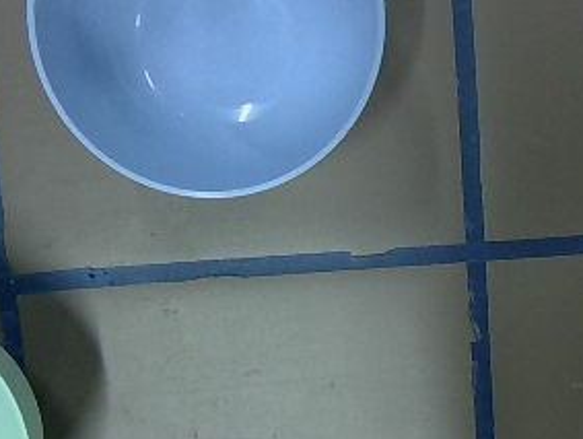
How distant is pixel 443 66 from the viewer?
18.80 inches

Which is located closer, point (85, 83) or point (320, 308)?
point (85, 83)

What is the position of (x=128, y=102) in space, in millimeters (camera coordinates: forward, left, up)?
(466, 75, 54)

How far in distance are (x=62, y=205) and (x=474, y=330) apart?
21.8 cm

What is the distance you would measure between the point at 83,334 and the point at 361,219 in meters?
0.15

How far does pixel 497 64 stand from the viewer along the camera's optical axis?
0.47m

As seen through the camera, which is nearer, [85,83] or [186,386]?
[85,83]

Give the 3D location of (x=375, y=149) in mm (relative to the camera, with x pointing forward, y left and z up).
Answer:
(484, -43, 35)

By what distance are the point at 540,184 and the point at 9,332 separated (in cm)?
28.3

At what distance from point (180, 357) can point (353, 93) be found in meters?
0.17

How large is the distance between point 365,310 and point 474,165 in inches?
3.64

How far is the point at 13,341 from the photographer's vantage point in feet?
1.68

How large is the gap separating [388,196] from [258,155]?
0.238 ft

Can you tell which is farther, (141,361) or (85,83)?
(141,361)

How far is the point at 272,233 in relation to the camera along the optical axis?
19.38 inches

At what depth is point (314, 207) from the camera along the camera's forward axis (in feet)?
1.60

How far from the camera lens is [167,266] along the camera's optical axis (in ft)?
1.64

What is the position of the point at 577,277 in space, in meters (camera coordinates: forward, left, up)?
(0.476, -0.146, -0.029)

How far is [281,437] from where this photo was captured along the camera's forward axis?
49.9cm

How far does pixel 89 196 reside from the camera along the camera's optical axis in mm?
502

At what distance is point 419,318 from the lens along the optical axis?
487mm
